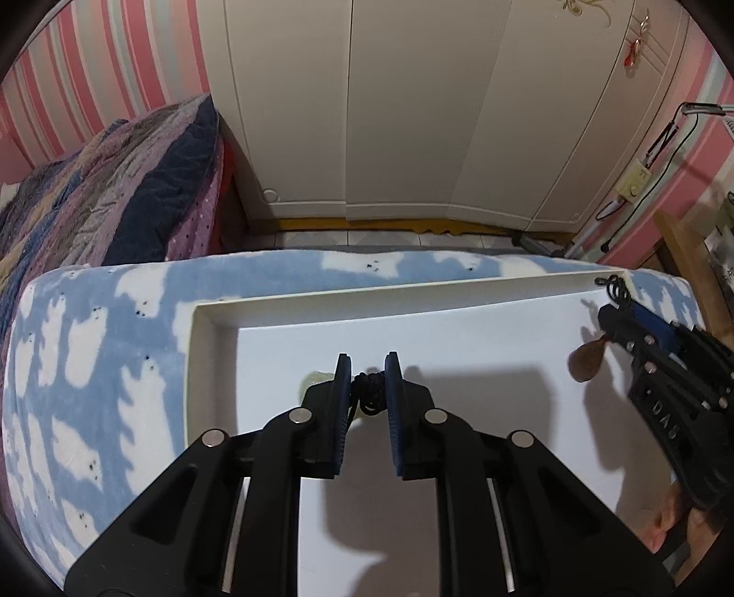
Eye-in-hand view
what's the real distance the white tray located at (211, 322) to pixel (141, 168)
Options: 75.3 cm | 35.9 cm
75.3 cm
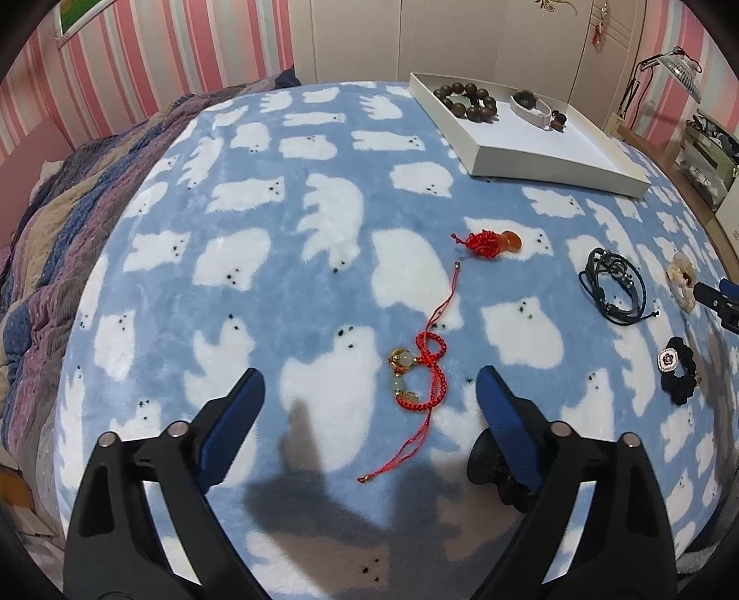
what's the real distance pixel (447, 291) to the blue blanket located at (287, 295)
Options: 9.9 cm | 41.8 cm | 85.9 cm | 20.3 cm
9.9 cm
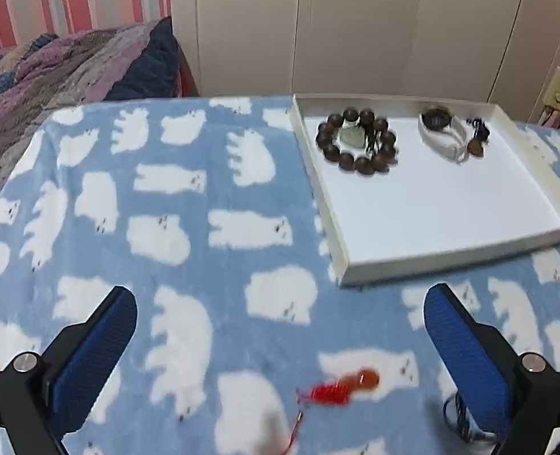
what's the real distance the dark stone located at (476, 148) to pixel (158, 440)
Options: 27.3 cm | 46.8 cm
46.8 cm
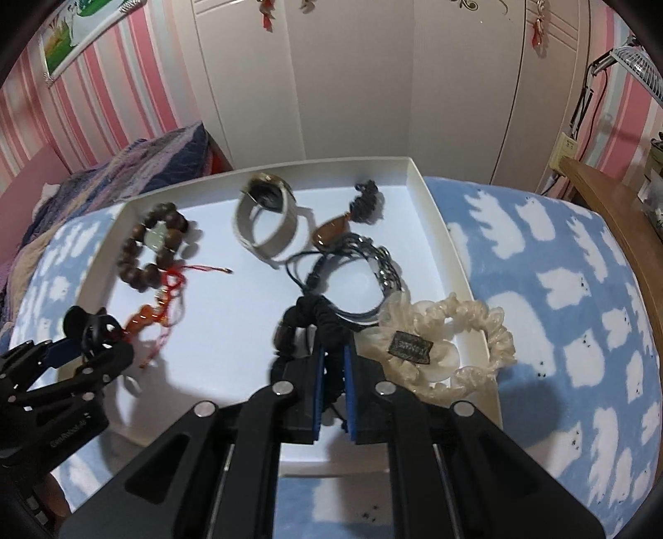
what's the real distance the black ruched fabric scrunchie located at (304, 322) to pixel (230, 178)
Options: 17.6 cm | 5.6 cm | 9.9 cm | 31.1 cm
17.6 cm
